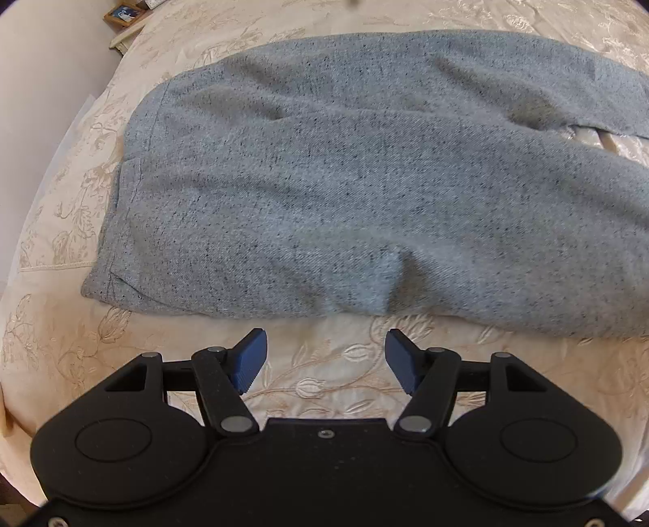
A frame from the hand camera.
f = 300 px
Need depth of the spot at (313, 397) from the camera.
18.7 cm
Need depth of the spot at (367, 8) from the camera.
33.0 cm
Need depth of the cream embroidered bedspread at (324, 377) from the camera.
19.2 cm
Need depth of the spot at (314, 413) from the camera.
18.3 cm
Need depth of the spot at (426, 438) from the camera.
5.5 cm
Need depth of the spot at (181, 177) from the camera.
25.0 cm
